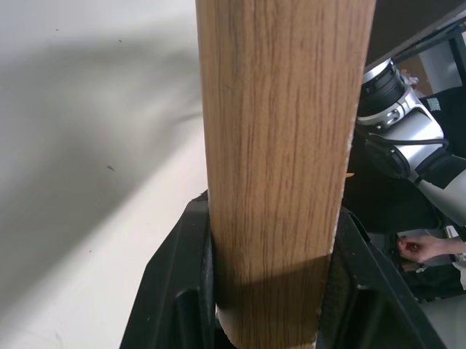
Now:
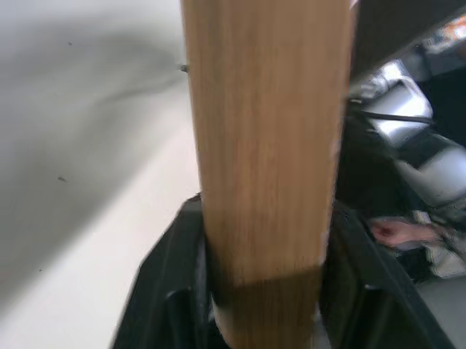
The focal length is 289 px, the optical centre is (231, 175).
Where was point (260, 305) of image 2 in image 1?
on the gripper
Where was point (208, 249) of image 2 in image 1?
on the gripper
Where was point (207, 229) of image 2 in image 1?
on the gripper
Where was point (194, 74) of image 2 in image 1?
moved
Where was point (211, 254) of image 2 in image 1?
on the gripper
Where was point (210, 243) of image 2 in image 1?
on the gripper
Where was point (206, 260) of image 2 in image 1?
on the gripper
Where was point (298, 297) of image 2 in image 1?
on the gripper
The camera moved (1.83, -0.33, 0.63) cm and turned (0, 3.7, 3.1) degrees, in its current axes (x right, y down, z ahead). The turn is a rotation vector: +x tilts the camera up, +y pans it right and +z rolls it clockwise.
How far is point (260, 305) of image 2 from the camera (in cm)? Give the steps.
In image 1: it moves with the camera, so can't triangulate
Depth ~ 7.4 cm
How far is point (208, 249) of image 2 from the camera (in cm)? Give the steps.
In image 1: it moves with the camera, so can't triangulate
Depth ~ 7.4 cm
